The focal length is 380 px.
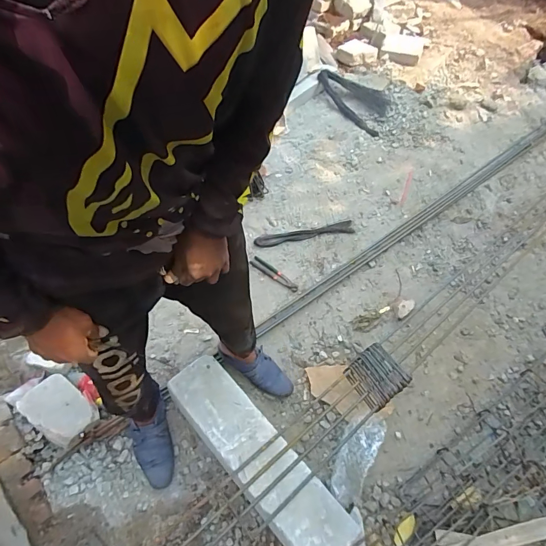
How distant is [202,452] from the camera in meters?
1.138

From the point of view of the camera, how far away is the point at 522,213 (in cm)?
183.9

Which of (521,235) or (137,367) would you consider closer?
(137,367)

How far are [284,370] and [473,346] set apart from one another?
0.751m

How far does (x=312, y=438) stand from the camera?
3.995ft

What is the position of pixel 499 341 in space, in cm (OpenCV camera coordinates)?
(89.6, 27.0, 149.0)

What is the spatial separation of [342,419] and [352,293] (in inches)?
19.83

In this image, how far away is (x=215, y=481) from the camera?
3.604 feet

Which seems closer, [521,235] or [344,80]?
[521,235]

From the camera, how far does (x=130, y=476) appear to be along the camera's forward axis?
1.075 m

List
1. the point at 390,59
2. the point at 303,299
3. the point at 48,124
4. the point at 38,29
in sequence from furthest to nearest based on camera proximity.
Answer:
the point at 390,59 > the point at 303,299 > the point at 48,124 > the point at 38,29

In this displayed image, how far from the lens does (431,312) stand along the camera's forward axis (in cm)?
149.1

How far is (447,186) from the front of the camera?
6.267 feet

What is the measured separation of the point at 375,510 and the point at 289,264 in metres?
0.897

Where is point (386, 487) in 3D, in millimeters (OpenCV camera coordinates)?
(351, 663, 1165)

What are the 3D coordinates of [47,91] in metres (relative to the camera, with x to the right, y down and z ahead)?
(-0.124, -0.100, 0.207)

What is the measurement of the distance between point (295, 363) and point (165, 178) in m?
1.091

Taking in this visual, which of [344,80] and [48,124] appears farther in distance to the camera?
[344,80]

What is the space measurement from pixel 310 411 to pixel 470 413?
1.862ft

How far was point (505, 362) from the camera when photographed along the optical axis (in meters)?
1.438

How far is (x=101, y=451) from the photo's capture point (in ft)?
3.611

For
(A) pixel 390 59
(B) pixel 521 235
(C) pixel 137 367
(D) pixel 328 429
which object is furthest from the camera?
(A) pixel 390 59

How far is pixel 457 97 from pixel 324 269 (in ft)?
5.292
